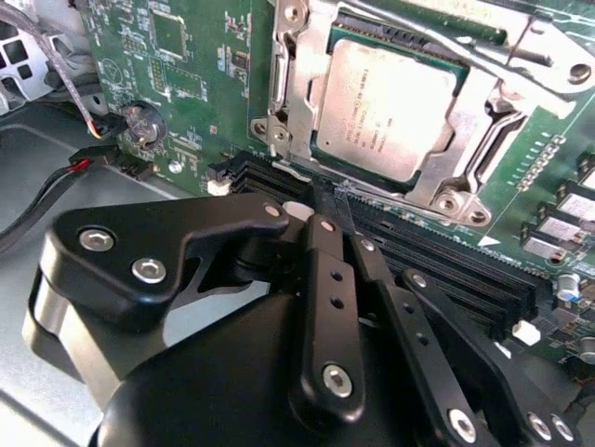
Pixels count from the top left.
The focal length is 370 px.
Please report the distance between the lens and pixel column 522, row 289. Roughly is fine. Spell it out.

six inches

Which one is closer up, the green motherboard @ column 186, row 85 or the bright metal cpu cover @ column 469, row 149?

the bright metal cpu cover

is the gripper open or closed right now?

The fingers look mostly closed, with their tips brought together.

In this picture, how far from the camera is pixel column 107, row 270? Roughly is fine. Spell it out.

three inches

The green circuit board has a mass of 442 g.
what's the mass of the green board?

The green board's mass is 442 g.

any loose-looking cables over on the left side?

Yes, there are cables with small connectors on the left.

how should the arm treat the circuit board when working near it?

Touch gently, avoid scraping components.

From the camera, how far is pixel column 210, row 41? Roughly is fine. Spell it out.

six inches

